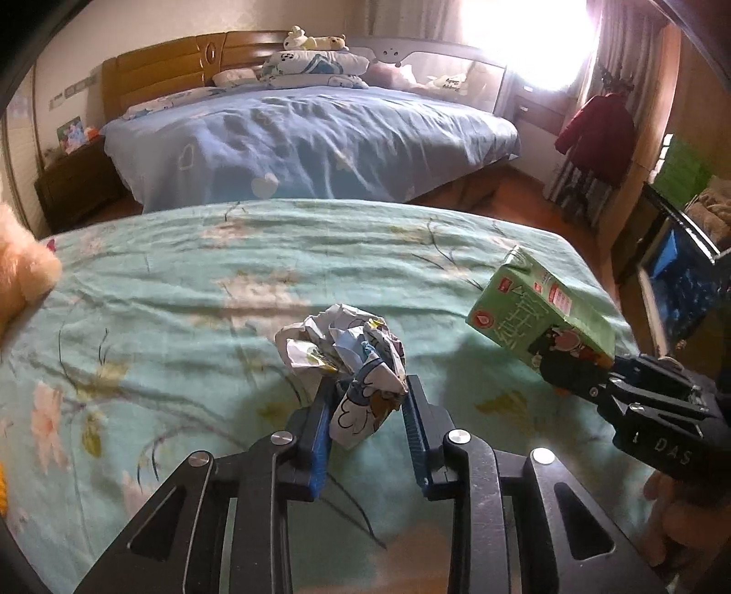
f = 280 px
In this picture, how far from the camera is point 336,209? The camera is 227 millimetres from point 336,209.
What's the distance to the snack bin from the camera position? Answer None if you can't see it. None
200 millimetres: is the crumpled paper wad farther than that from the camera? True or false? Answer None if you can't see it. False.
